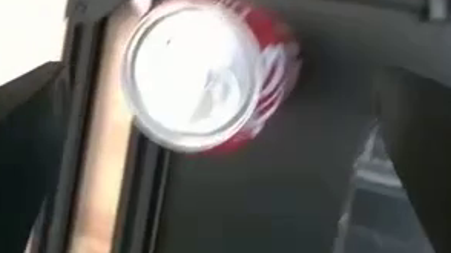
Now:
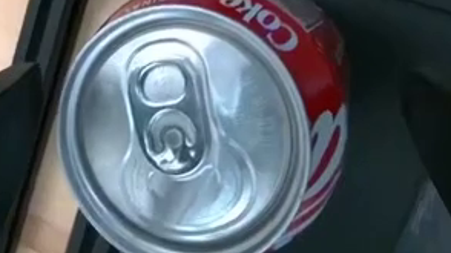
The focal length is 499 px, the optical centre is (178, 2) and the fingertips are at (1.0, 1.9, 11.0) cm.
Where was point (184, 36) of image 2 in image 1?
[187, 16]
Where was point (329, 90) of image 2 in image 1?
[271, 34]
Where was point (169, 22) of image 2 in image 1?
[177, 11]
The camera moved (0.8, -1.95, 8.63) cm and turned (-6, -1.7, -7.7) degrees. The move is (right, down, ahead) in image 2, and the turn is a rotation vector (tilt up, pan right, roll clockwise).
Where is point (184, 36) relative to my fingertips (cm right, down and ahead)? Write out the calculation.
Match in image 1: (187, 16)
Lens distortion: small
Corrected for the turn = (187, 16) rotated by (6, 1.7, 7.7) degrees = (203, -34)
Shift in y = -34 - 36 = -70 px
Pixels from centre = -34 - 2 = -36 px
Depth = (focal length * move down - pixels from centre * move ahead) / shift = (499 * (-1.95) - (-36) * 8.63) / (-70) = (-973.05 - (-310.68)) / (-70) = -662.37 / (-70) = 9.5 cm
Right of the camera = (x - centre x) * depth / focal length = (184 - 178) * 9.5 / 499 = 0.1 cm
Down from the camera = (y - centre y) * depth / focal length = (36 - 2) * 9.5 / 499 = 0.6 cm
From the fingertips = (right, down, depth) - fingertips = (0.1, 0.6, 9.5) - (1.0, 1.9, 11.0) = (-0.9, -1.3, -1.5) cm
Would the fingertips close on that exact spot? maybe
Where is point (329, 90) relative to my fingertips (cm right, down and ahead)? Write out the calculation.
Match in image 1: (271, 34)
Lens distortion: small
Corrected for the turn = (271, 34) rotated by (6, 1.7, 7.7) degrees = (284, -5)
Shift in y = -5 - 90 = -95 px
Pixels from centre = -5 - 2 = -7 px
Depth = (focal length * move down - pixels from centre * move ahead) / shift = (499 * (-1.95) - (-7) * 8.63) / (-95) = (-973.05 - (-60.41)) / (-95) = -912.64 / (-95) = 9.6 cm
Right of the camera = (x - centre x) * depth / focal length = (329 - 178) * 9.6 / 499 = 2.9 cm
Down from the camera = (y - centre y) * depth / focal length = (90 - 2) * 9.6 / 499 = 1.7 cm
From the fingertips = (right, down, depth) - fingertips = (2.9, 1.7, 9.6) - (1.0, 1.9, 11.0) = (1.9, -0.2, -1.4) cm
Would the fingertips close on that exact spot? yes
